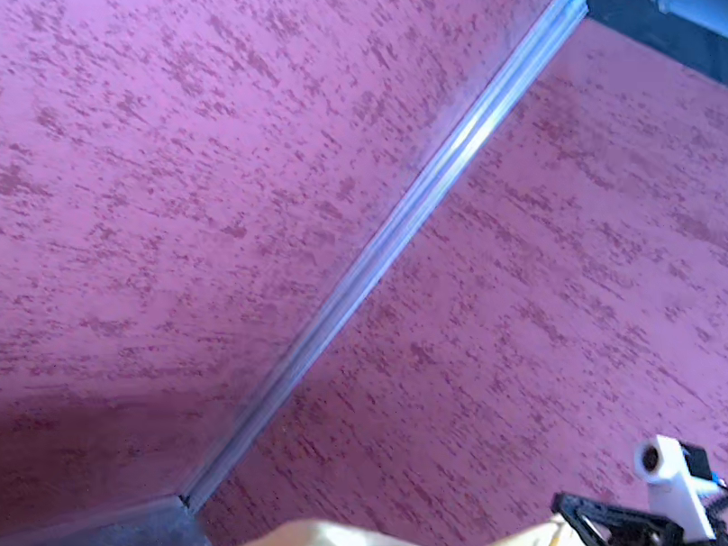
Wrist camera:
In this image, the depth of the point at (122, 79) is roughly 16.5 in.
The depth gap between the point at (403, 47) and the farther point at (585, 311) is 8.2 in.
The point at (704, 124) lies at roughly 34.6 in from the camera.
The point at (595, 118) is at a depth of 36.3 in.
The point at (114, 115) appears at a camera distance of 17.1 in.
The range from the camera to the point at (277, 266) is 30.8 in.
